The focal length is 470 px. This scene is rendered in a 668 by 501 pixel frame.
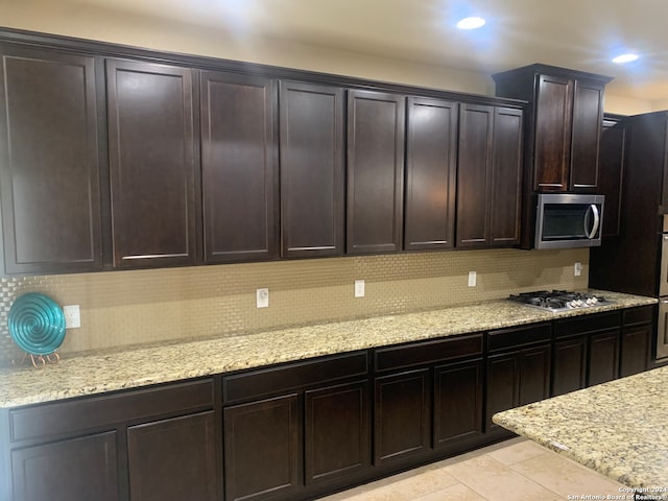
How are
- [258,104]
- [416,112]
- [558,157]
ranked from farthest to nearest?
[558,157] > [416,112] > [258,104]

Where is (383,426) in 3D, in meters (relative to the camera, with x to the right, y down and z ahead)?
(0.30, 1.08, 2.88)

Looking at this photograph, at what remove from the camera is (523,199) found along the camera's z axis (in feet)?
12.0

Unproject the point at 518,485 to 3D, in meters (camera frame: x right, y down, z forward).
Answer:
(1.13, 1.45, 2.89)

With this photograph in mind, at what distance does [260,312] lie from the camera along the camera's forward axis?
306 centimetres

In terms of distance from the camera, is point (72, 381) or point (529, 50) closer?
point (72, 381)

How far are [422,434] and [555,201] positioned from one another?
2048mm

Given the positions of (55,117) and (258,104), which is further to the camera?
(258,104)

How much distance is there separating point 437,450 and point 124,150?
2622mm

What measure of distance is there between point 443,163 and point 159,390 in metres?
2.30

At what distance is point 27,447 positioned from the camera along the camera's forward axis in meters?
1.97

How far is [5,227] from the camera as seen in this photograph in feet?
6.90

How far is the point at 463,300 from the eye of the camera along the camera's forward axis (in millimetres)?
3908

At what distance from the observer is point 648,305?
4086mm

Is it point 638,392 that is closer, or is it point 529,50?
point 638,392

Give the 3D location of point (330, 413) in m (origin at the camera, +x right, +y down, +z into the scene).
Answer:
(-0.02, 0.93, 2.69)

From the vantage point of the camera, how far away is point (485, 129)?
11.3 ft

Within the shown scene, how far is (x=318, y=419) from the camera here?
8.71 ft

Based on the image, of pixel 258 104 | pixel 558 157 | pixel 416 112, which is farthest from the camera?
pixel 558 157

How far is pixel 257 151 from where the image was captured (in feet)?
8.66

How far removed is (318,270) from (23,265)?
172 centimetres

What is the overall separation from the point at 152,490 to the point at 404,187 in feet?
7.38

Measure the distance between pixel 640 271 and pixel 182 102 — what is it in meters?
4.07
